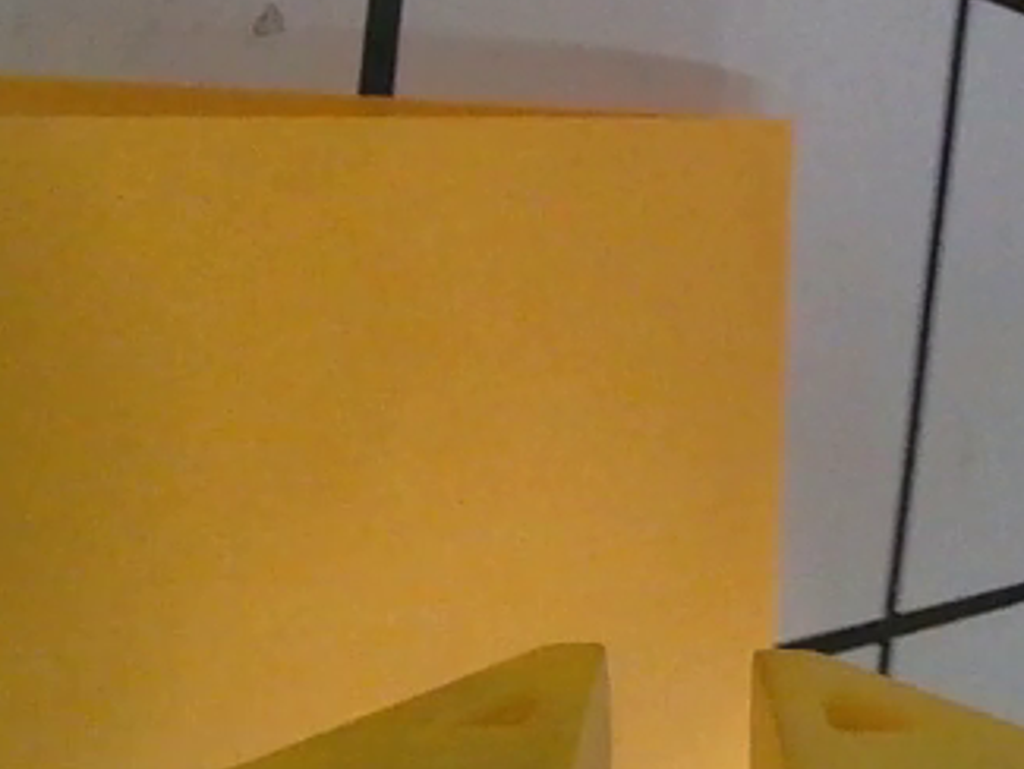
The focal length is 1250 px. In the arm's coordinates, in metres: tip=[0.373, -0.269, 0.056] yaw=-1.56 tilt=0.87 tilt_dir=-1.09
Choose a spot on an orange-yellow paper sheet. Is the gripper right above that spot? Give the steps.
Orange-yellow paper sheet: pixel (319, 404)
Spot straight below the gripper: (377, 575)
Error right in the picture: about -0.006 m
Error up in the picture: about 0.018 m
Picture right, in the arm's axes = (cos(yaw), sin(yaw)) = (cos(-1.56), sin(-1.56)) = (0.011, -1.000)
Picture up, in the arm's axes = (-sin(yaw), cos(yaw)) = (1.000, 0.011)
Move = error right * picture right + error up * picture up = -0.006 * (0.011, -1.000) + 0.018 * (1.000, 0.011) = (0.018, 0.006) m
Goal = tip + move = (0.373, -0.269) + (0.018, 0.006) = (0.391, -0.263) m
Length of the move = sqrt(0.018^2 + 0.006^2) = 0.019 m
Lined up (within 0.02 m)? 0.019 < 0.02, so yes
